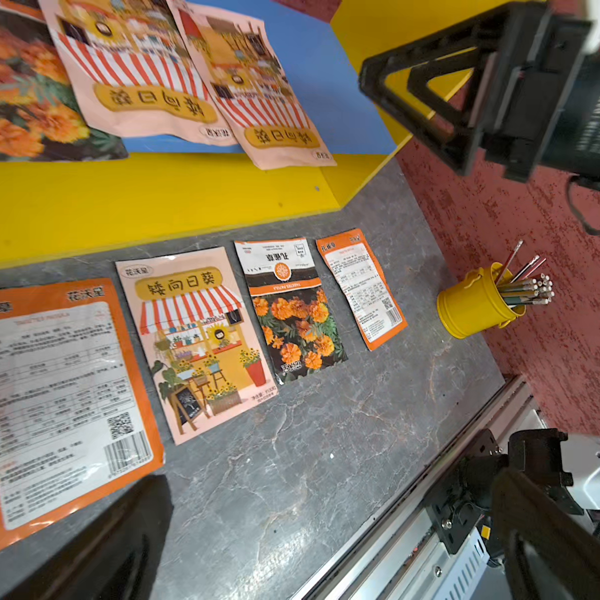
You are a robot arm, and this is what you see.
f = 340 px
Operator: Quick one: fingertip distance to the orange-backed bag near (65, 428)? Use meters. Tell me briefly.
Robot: 0.27 m, roughly.
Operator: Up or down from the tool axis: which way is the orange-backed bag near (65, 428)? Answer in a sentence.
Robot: Go down.
